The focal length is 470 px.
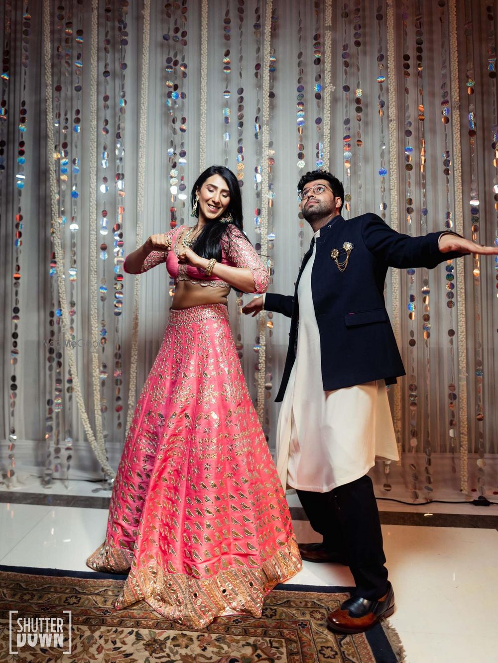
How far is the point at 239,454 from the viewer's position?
1.85m

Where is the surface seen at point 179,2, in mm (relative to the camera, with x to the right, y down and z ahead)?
(-440, -2070, 2936)

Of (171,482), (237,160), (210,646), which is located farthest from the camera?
(237,160)

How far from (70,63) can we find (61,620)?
3.08 meters

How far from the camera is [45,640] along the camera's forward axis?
5.08 ft

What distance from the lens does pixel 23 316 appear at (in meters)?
3.17

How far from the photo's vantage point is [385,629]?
1652 millimetres

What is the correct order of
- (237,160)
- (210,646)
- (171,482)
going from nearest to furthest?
(210,646)
(171,482)
(237,160)

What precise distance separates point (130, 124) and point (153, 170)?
350 mm

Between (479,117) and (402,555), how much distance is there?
2593mm

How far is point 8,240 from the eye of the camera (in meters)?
3.16

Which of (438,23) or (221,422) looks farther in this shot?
(438,23)

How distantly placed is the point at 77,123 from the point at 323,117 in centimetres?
153

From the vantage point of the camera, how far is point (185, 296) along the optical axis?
196cm

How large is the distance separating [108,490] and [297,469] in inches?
59.9

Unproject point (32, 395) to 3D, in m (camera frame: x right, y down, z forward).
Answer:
(-1.48, 0.44, 3.20)

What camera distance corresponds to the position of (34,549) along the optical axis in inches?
86.0

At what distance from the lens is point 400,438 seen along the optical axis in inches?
113

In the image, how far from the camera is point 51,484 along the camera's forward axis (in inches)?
118

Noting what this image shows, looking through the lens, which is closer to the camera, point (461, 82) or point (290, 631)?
point (290, 631)

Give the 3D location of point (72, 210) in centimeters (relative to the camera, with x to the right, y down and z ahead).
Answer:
(-114, -78, 301)

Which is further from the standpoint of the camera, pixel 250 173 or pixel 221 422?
pixel 250 173

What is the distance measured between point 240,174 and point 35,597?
2.38 meters
